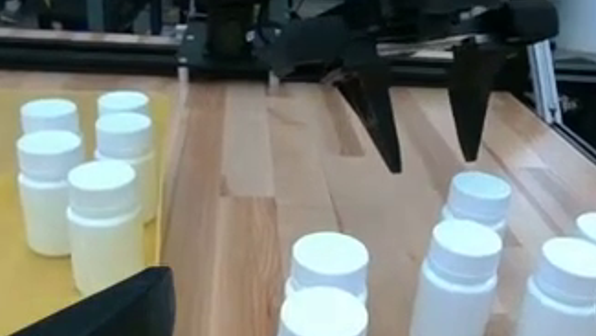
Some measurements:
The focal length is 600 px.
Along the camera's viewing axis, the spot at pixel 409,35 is 36.9 cm out.
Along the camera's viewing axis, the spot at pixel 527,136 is 62.5 cm out.
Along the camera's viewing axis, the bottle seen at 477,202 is 34.2 cm out.
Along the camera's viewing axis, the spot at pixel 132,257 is 34.0 cm out.
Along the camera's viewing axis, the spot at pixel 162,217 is 43.3 cm out.
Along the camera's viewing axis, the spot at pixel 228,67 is 72.3 cm out.
